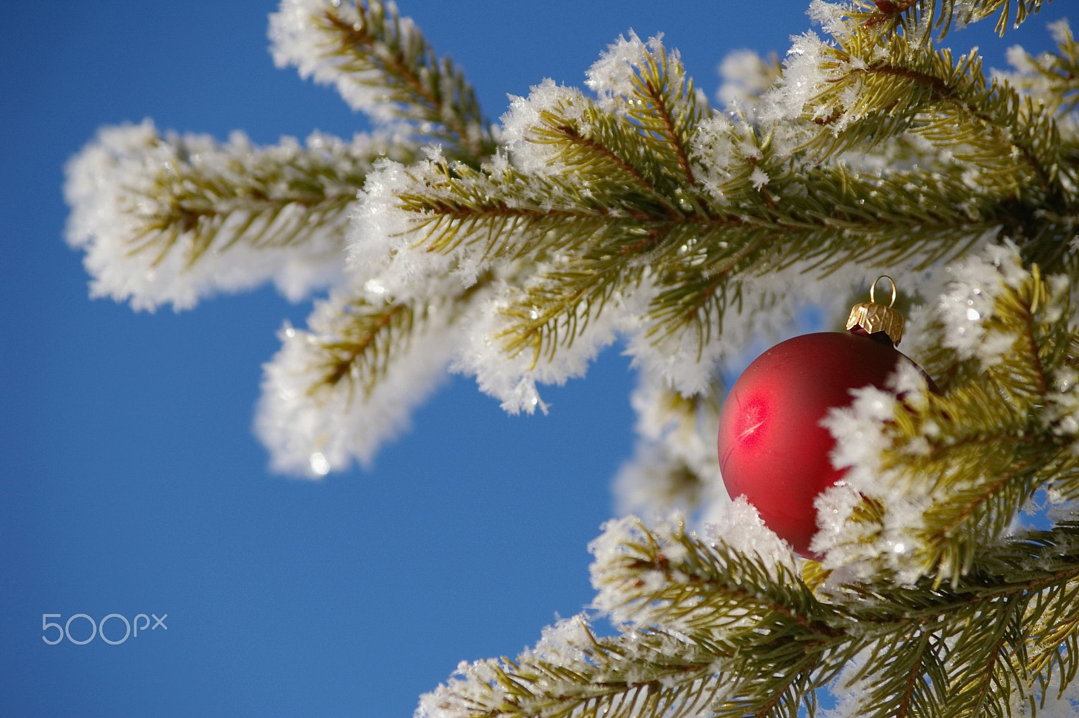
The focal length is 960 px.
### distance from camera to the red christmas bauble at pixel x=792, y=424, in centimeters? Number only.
24.5

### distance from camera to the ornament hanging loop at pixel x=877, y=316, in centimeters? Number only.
27.3

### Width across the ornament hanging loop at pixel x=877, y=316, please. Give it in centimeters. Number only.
1.5

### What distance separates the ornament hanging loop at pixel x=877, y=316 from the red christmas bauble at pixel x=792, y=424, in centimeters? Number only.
5.1

